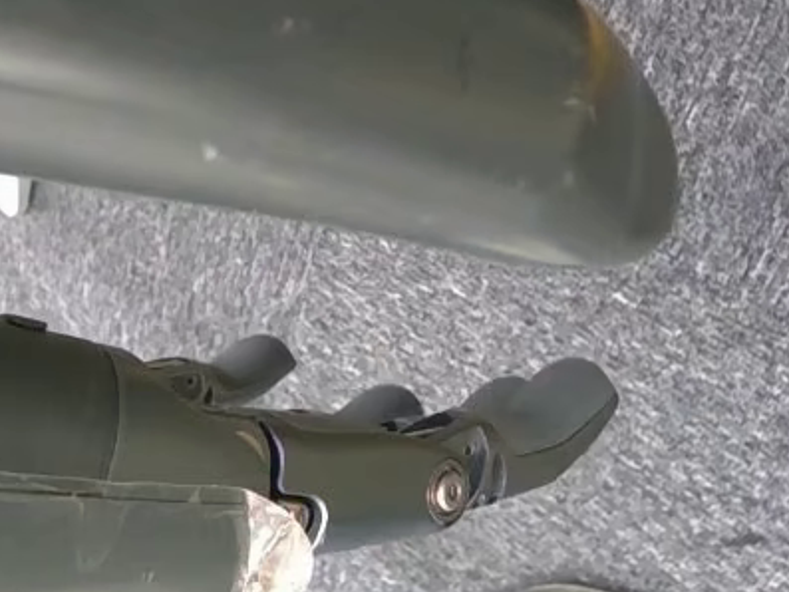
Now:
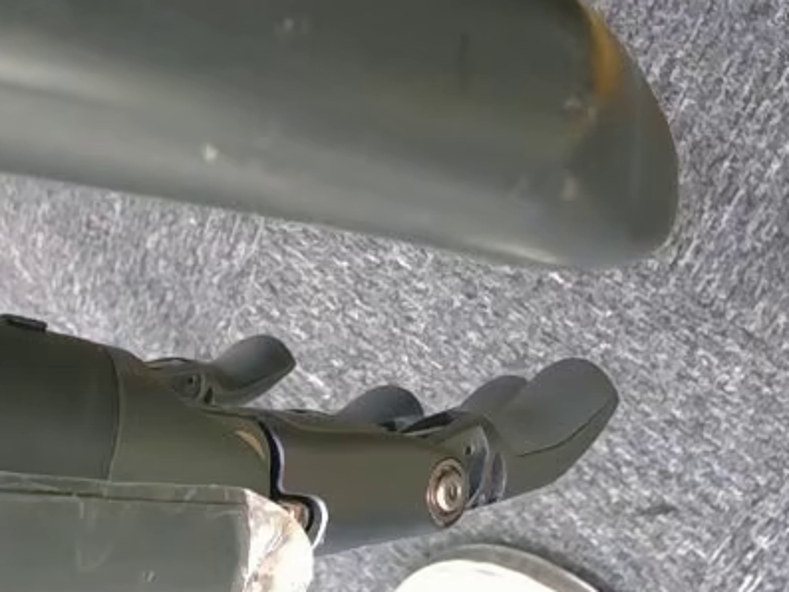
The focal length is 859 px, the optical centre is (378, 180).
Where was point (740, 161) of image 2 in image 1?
out of view
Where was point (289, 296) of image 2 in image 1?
[340, 333]
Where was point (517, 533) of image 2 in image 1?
[594, 571]
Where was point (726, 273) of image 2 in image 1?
out of view
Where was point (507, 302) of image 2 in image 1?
[570, 327]
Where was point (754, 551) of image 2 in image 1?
out of view
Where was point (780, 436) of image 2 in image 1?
out of view
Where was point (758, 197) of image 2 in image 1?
out of view
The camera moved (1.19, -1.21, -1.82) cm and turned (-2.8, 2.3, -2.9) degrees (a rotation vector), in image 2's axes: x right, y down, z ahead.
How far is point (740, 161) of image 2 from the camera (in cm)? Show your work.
In image 1: out of view, so can't triangulate
Depth by eye ≈ 58.1 cm
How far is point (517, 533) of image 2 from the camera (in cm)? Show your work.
In image 1: (594, 571)
Lens distortion: small
Without the rotation = (594, 571) rotated by (2.8, -2.3, 2.9) degrees = (535, 527)
Shift in x = 535 - 517 = 18 px
Pixels from centre = 535 - 378 = 157 px
Depth = (focal length × move right - pixels from centre × move ahead) / shift = (859 × 1.19 - 157 × (-1.82)) / 18 = (1022.21 - (-285.74)) / 18 = 1307.95 / 18 = 72.7 cm
